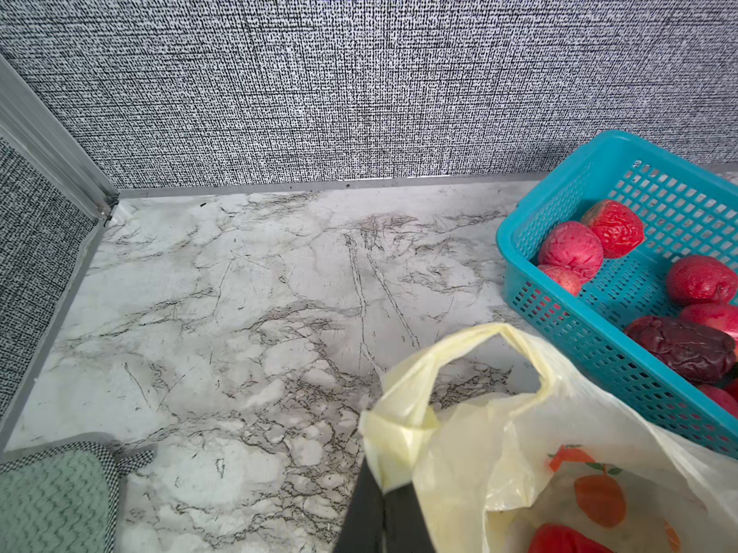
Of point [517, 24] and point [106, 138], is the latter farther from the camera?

Yep

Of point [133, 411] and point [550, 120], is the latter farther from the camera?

Yep

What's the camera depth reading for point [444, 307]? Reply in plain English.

In camera coordinates, point [444, 307] has a depth of 0.366 meters.

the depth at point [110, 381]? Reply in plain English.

The z-distance from the camera to point [110, 381] is 0.325 meters.

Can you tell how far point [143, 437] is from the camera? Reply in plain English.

The distance from the camera to point [143, 437] is 0.298 meters.

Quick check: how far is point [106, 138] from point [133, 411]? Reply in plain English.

The estimated distance from point [133, 411] to point [106, 138] is 0.345 meters.

